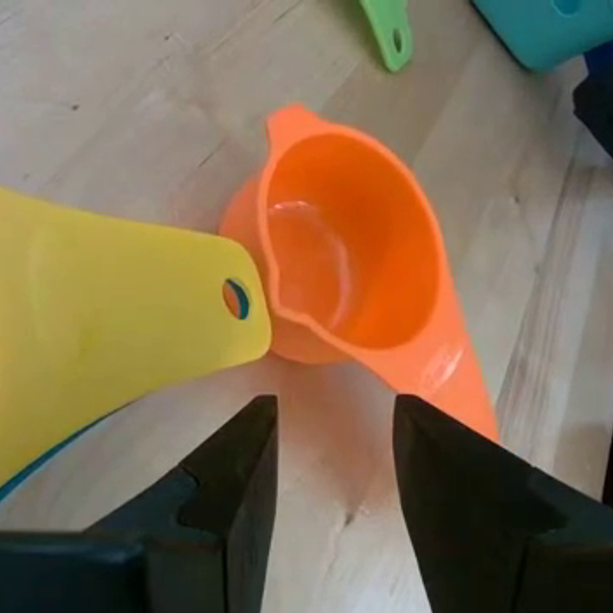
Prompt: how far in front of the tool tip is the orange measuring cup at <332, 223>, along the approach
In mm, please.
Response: 104 millimetres

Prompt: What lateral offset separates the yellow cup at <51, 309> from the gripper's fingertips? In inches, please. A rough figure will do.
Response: 2 inches left

